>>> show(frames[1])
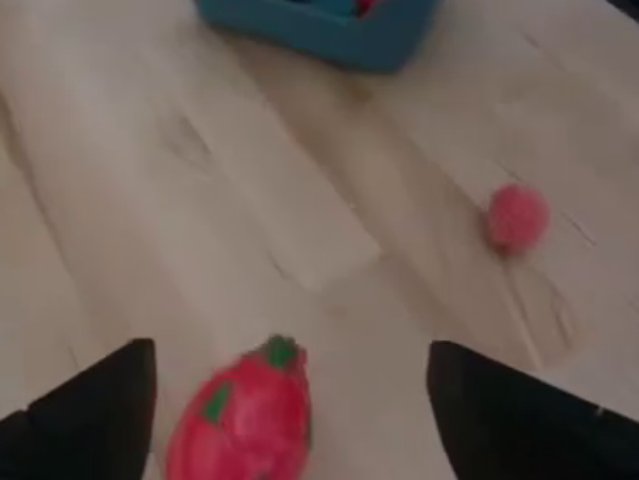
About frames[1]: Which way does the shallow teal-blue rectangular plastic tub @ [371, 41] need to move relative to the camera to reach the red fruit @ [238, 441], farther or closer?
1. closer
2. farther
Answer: 1. closer
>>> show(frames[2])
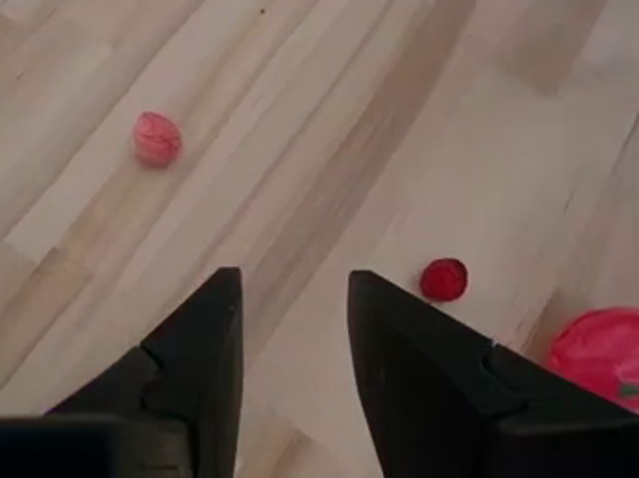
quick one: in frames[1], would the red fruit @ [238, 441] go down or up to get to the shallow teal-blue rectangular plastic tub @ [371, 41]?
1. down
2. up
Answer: 2. up
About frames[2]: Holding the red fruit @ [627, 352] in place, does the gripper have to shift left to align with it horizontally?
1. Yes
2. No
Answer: 2. No
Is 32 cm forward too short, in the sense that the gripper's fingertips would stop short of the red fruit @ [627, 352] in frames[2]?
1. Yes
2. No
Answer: 2. No
